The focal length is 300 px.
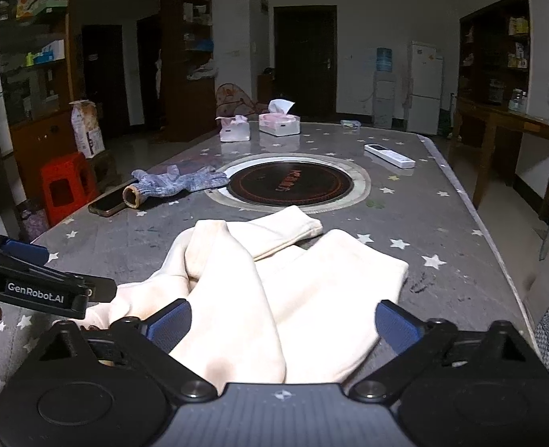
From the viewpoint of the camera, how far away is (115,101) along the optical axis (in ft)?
13.38

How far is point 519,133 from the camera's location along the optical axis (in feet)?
6.77

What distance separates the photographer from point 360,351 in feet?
0.67

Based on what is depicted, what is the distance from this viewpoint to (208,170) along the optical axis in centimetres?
58.4

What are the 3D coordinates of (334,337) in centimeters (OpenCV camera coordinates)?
(4.8, 9.1, 22.2)

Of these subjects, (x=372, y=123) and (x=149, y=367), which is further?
(x=372, y=123)

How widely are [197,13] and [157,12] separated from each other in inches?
38.52

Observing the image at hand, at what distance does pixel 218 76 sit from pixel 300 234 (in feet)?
14.11

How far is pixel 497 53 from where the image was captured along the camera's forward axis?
2392 millimetres

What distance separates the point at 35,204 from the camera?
4.870 ft

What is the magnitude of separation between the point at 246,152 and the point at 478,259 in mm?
572

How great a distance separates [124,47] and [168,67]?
1.54 m

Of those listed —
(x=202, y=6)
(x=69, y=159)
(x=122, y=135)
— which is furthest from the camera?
(x=122, y=135)

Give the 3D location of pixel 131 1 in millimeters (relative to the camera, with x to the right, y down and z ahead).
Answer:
(-2162, -3327, 3111)

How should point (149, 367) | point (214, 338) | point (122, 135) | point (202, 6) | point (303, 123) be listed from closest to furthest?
point (149, 367) → point (214, 338) → point (303, 123) → point (202, 6) → point (122, 135)

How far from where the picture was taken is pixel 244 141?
82.6 centimetres

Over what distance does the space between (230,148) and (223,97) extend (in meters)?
3.72

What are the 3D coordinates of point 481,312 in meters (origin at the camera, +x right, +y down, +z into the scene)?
(0.207, 0.089, 0.235)

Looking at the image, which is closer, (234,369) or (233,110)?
(234,369)

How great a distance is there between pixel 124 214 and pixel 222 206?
6.58 inches

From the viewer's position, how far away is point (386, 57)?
389.3 cm

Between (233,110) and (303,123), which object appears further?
(233,110)

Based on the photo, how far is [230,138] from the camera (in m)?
0.82
